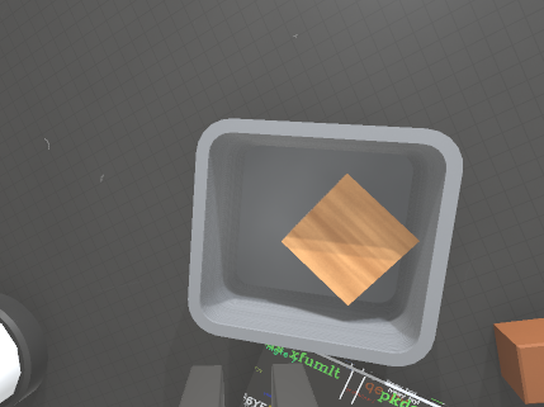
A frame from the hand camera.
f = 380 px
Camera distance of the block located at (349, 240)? 18.8 centimeters.
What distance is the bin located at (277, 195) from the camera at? 23.9 centimeters.
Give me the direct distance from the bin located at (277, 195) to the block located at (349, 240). 6.5 centimeters.
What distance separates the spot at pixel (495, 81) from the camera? 21.9 centimeters.
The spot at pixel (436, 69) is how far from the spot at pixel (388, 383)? 18.6 centimeters.
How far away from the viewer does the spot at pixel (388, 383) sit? 23.6 centimeters.
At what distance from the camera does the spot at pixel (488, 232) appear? 22.4 centimeters.
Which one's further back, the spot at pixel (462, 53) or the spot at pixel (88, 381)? The spot at pixel (88, 381).
